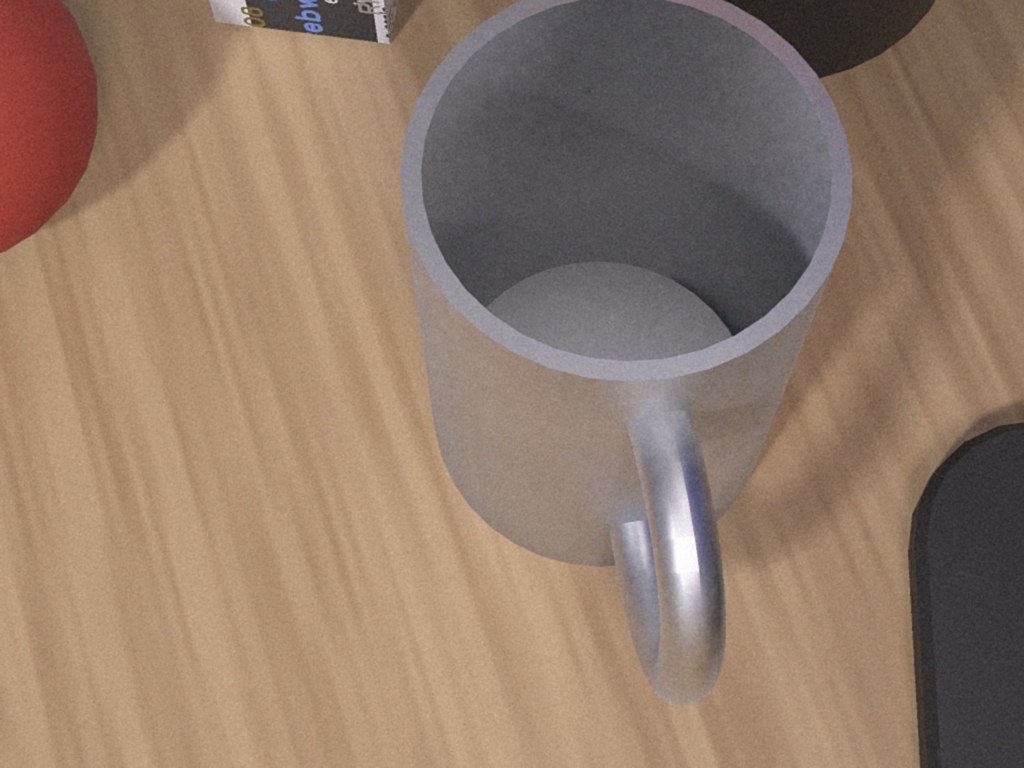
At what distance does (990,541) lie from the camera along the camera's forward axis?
322mm

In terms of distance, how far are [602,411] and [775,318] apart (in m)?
0.029

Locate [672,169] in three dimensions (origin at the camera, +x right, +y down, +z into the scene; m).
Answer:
(0.029, -0.038, 0.308)

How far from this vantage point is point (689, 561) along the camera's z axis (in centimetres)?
24.5

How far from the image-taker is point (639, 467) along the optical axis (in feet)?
0.824

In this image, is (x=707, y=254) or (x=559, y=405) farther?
(x=707, y=254)

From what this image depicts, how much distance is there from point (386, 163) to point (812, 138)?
0.126 meters

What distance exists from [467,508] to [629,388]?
0.328 feet

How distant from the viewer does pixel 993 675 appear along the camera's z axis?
313 mm

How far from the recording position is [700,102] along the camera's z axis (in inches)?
11.17

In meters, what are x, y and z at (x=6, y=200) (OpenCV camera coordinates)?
(-0.094, -0.034, 0.320)

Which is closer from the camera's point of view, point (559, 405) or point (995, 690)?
point (559, 405)

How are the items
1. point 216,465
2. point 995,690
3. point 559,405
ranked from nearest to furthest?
point 559,405, point 995,690, point 216,465

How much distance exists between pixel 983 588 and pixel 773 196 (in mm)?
88

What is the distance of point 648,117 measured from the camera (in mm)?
294

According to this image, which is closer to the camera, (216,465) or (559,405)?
(559,405)

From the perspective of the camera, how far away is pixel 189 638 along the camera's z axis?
326mm

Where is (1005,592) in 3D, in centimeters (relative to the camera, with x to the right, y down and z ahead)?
(9.1, 3.8, 31.8)

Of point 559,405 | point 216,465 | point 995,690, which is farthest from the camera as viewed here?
point 216,465

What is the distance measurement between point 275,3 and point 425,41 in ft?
0.109

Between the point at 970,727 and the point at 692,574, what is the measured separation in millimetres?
92

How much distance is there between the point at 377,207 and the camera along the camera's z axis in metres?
0.359

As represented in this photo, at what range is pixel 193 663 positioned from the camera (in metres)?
0.325
